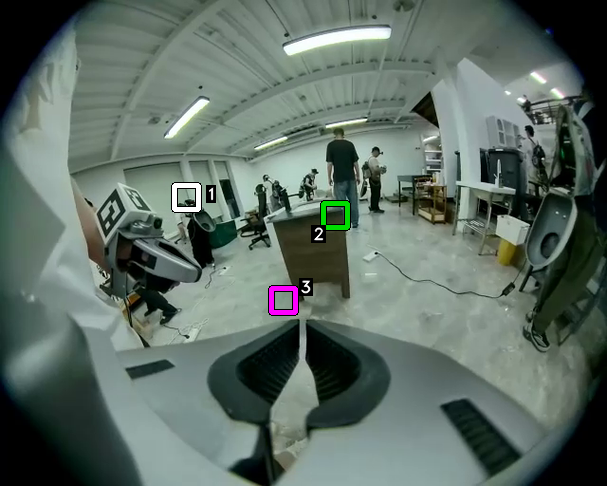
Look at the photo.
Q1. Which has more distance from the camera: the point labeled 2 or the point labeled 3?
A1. the point labeled 3

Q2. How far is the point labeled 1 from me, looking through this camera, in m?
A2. around 3.03 m

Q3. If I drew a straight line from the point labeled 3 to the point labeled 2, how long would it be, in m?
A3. around 0.89 m

